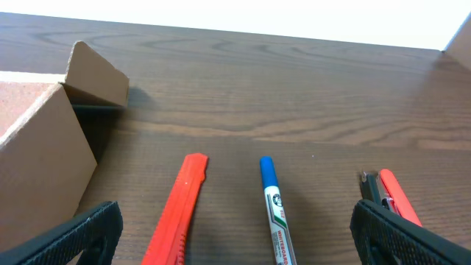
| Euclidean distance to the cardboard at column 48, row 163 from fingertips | 0.15 m. |
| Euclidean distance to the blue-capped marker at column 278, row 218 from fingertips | 0.13 m. |
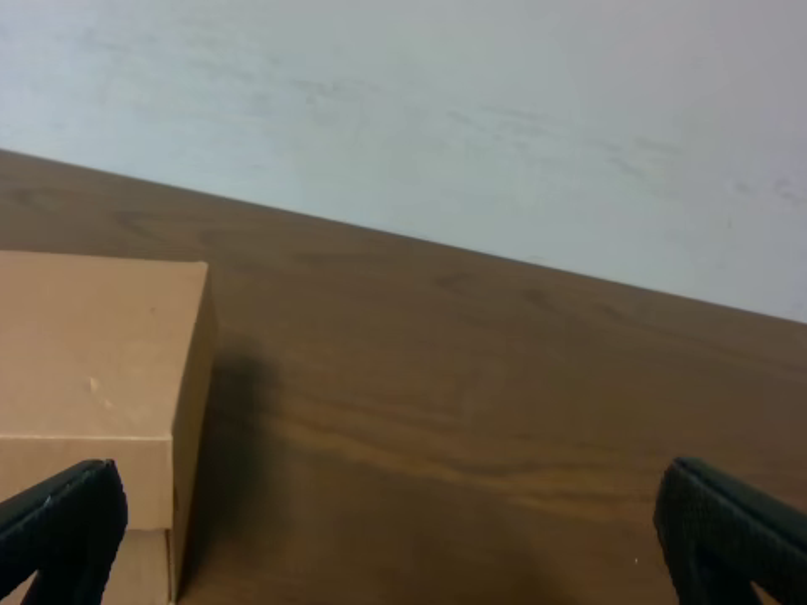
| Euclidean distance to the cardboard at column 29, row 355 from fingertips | 0.18 m. |
